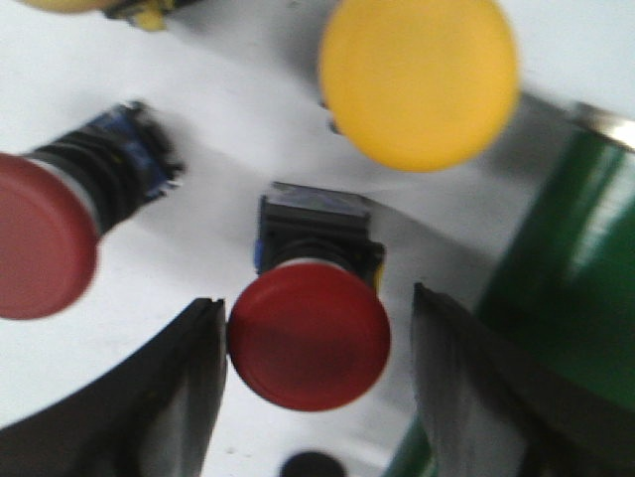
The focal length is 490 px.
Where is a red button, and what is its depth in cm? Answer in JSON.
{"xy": [310, 332], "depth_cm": 11.2}
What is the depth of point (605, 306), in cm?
11.6
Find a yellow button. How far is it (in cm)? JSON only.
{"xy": [420, 74], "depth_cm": 9.3}
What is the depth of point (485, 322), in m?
0.126
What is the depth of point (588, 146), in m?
0.110
